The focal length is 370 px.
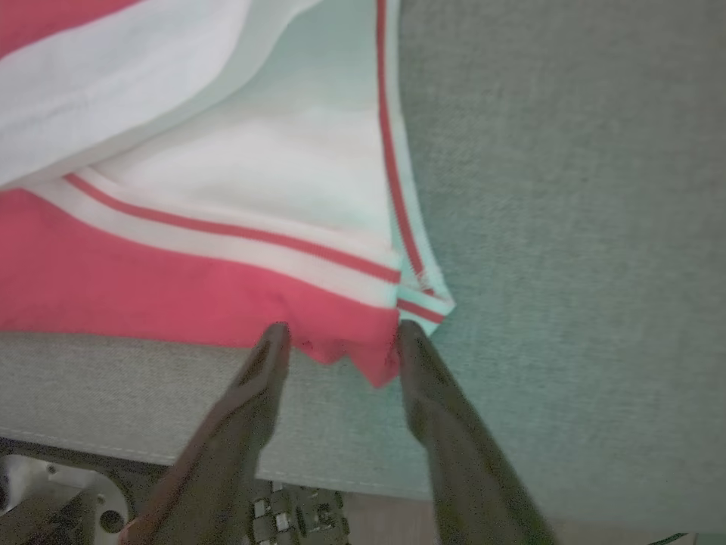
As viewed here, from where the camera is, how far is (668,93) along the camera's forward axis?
0.416 ft

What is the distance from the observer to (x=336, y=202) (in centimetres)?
12.3

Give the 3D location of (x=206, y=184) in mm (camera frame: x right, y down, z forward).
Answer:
(-53, -30, 125)

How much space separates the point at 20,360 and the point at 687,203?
10.18 inches

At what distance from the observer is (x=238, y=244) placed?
0.411 feet

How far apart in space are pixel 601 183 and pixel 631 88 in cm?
3.1

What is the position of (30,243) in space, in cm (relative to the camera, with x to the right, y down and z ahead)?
(-12.9, -1.2, 13.4)

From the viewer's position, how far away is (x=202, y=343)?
0.440ft

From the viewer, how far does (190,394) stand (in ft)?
0.459

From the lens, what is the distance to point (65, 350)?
140 mm

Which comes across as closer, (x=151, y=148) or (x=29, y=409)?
(x=151, y=148)

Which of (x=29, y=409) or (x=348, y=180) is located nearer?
(x=348, y=180)

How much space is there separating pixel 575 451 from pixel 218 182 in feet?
0.534

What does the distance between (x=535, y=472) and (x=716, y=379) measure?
0.239 ft

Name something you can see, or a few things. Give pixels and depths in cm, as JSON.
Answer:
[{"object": "garment", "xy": [41, 266], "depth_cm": 13.6}]

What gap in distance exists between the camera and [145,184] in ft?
0.411

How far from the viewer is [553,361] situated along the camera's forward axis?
136 mm
